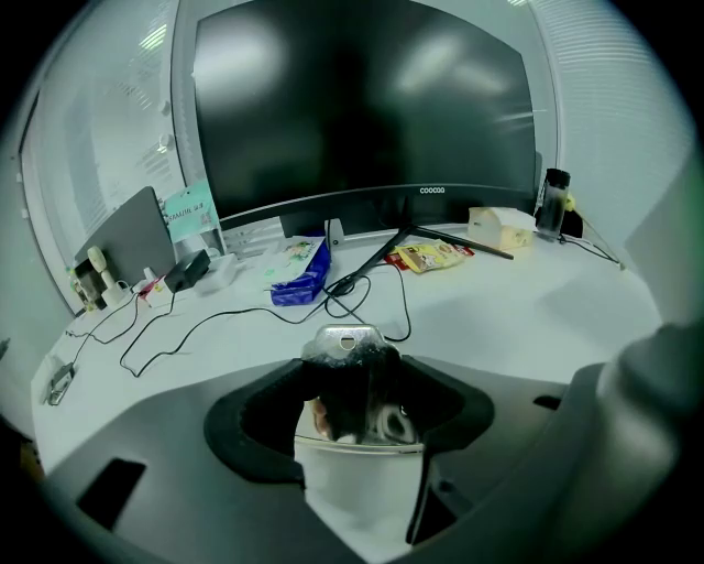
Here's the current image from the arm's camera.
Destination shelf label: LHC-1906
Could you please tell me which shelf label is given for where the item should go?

LHC-1906

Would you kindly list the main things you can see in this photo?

There is a large monitor, a white desk, some black cables, a blue and white packet, a yellow packet, a small box and a dark bottle.

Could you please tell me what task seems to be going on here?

Possibly handling items on a desk

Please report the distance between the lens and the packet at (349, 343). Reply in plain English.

That's 10.0 centimeters.

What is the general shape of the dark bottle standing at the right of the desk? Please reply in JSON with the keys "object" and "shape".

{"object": "dark bottle", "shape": "cylindrical"}

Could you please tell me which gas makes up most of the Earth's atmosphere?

Nitrogen

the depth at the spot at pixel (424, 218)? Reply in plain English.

Approximately 35.0 centimeters.

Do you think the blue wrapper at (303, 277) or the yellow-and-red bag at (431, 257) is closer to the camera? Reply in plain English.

The blue wrapper.

